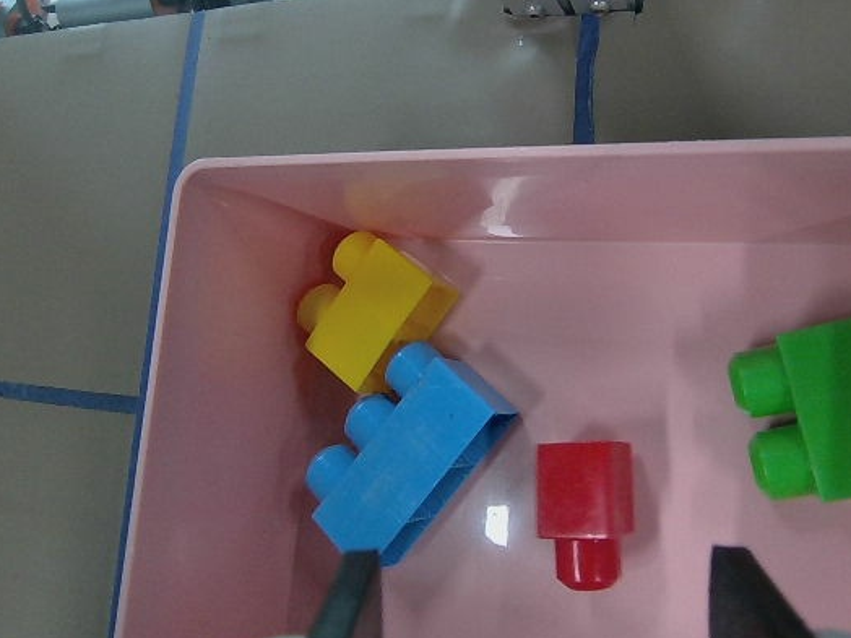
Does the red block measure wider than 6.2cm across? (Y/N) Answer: N
